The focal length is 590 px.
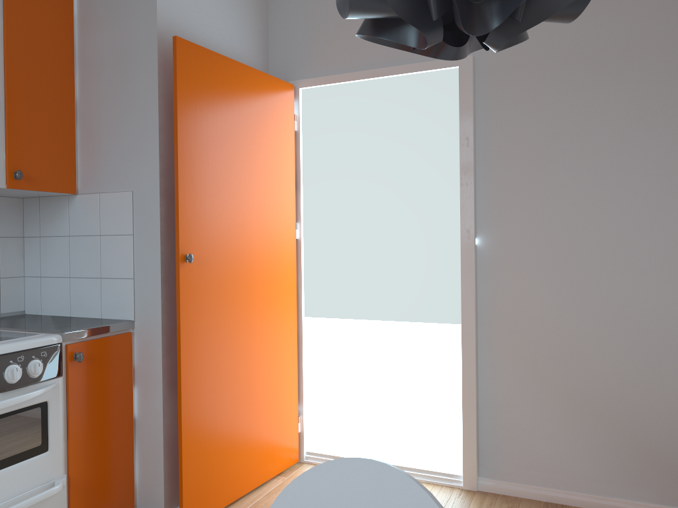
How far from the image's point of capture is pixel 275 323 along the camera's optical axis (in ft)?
9.69

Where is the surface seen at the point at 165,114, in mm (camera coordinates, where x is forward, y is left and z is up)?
(2467, 654, 559)

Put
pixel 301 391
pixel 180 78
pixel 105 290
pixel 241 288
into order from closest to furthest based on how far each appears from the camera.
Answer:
pixel 180 78 < pixel 105 290 < pixel 241 288 < pixel 301 391

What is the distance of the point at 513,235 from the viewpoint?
2713 millimetres

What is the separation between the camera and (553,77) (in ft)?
8.64

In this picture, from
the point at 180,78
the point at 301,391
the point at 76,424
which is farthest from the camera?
the point at 301,391

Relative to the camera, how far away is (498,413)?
2.75 m

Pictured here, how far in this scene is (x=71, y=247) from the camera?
2.64 metres

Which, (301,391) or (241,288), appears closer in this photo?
(241,288)

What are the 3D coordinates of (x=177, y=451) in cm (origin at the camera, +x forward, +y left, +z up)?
(252, 62, -88)

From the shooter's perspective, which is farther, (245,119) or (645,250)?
(245,119)

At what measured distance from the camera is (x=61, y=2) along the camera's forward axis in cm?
254

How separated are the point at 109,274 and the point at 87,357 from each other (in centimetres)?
42

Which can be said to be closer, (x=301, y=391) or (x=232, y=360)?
(x=232, y=360)

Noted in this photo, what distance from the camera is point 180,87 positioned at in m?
2.38

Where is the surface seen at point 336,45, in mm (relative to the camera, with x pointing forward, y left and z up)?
(3079, -76, 1062)

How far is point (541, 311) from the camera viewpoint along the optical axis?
267 cm

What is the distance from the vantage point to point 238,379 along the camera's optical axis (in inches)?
106

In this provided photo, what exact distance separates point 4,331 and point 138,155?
0.86 metres

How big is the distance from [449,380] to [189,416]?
7.78m

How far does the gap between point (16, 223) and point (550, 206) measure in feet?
8.07

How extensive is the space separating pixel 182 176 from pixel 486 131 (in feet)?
4.65

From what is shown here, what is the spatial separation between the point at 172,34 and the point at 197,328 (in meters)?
1.26
